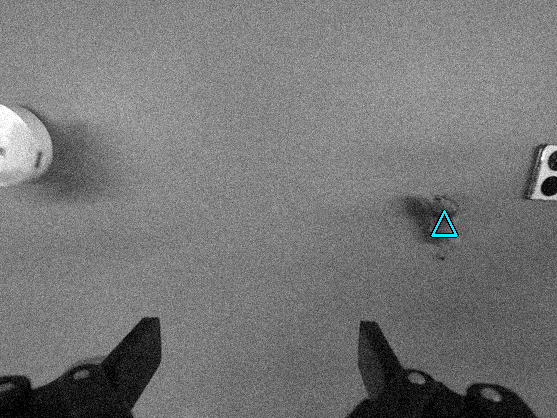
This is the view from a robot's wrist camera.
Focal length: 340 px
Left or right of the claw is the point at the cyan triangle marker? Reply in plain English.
To center on the point at the cyan triangle marker, the arm must translate right.
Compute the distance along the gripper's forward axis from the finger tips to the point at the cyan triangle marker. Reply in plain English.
Along the tool axis, the point at the cyan triangle marker sits beyond the tool tip by 33.0cm.
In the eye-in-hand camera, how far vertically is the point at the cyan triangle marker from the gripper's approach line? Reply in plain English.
Relative to where the jaws point in the wrist view, the point at the cyan triangle marker is 1.8cm up.
